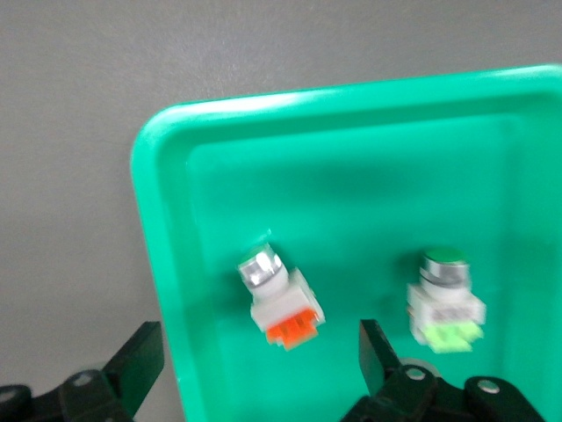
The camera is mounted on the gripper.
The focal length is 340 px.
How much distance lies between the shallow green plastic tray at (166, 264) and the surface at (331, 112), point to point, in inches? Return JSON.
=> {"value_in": 5.2}
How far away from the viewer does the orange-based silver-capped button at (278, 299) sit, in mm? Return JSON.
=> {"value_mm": 212}
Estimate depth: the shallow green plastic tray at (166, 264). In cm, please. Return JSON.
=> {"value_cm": 20.9}
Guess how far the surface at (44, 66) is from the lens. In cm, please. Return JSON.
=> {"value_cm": 20.4}
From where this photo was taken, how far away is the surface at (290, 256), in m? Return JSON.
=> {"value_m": 0.236}
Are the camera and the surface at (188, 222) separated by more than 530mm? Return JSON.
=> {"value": false}
